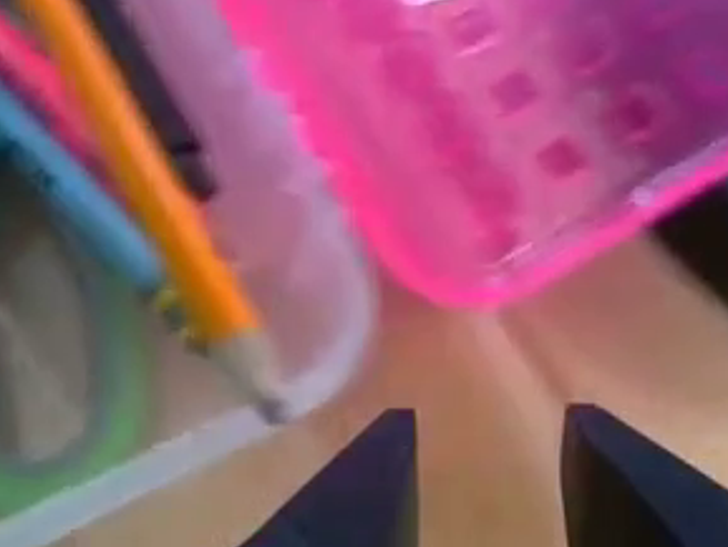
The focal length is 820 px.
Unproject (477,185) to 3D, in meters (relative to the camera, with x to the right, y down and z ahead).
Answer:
(0.024, -0.018, 0.171)

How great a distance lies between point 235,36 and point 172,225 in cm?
3.8

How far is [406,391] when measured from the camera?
0.162 metres

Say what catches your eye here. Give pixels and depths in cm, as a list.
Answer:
- orange pencil (104, 122): 14.3 cm

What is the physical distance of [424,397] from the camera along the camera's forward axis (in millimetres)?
162

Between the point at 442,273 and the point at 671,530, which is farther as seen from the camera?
the point at 442,273

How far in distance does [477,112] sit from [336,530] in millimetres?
124

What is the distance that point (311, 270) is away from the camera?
143 millimetres

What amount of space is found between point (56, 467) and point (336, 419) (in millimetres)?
51

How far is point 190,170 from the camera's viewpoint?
0.153m

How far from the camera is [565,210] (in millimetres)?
166

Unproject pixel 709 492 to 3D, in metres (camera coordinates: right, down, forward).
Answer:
(0.032, 0.021, 0.074)

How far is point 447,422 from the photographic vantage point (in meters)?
0.161

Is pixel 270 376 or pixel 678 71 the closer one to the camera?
pixel 270 376

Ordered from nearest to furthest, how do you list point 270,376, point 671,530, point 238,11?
point 671,530 → point 270,376 → point 238,11

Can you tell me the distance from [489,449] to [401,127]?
7.0cm

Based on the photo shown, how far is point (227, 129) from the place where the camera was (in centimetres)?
15.2

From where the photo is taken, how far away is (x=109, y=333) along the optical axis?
0.149m
